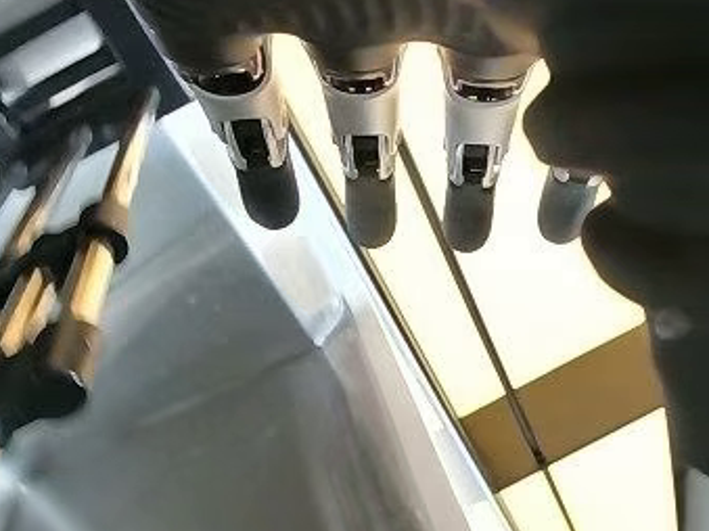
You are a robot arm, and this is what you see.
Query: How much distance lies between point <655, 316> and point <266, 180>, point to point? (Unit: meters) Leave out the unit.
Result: 0.114
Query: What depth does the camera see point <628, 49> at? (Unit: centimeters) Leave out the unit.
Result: 5.3
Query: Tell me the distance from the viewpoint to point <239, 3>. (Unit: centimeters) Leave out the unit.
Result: 8.8
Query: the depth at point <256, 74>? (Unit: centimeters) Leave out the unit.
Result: 12.8
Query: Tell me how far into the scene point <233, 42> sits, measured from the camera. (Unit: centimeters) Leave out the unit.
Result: 10.1
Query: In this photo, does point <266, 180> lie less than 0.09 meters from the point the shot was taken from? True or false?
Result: false
